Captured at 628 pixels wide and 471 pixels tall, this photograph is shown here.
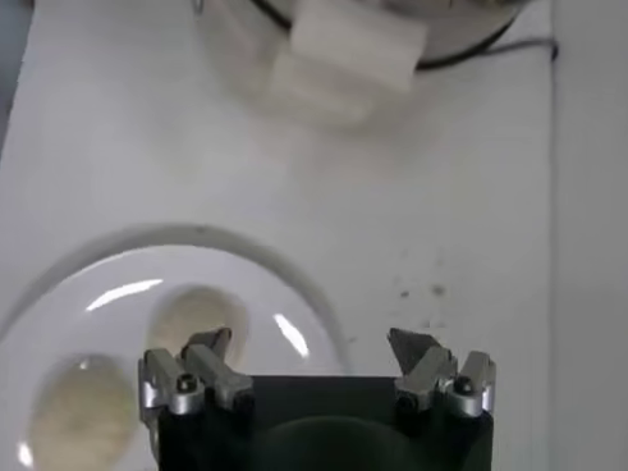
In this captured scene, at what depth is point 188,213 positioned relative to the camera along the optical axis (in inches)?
15.82

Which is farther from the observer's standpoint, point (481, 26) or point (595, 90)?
point (595, 90)

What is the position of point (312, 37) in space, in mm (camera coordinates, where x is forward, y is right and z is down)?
(240, -1, -113)

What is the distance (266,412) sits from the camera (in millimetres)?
143

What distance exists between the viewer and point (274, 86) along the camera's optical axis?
0.971 ft

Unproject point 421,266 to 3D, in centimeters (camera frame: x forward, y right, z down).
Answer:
(46.5, 11.6, 3.4)

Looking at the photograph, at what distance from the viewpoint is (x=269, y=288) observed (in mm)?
390

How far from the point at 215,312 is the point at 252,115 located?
0.204 meters

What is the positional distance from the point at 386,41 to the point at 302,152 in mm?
203

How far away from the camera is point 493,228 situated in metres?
0.495

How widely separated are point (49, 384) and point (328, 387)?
0.297m

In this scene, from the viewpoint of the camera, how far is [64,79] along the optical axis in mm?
386

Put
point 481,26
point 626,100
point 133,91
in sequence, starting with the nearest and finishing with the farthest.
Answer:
point 481,26, point 133,91, point 626,100

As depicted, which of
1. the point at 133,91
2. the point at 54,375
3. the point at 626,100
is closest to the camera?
the point at 54,375

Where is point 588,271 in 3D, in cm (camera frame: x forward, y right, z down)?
(46.1, 29.3, 3.9)

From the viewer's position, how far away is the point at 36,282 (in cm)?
35.7

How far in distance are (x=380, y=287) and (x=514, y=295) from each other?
167 millimetres

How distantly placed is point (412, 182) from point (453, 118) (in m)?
0.098

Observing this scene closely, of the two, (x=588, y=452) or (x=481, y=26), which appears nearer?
(x=481, y=26)

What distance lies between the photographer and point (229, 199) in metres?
0.415

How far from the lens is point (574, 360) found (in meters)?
0.461

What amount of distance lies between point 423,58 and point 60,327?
35.1cm

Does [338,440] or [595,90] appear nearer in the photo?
[338,440]
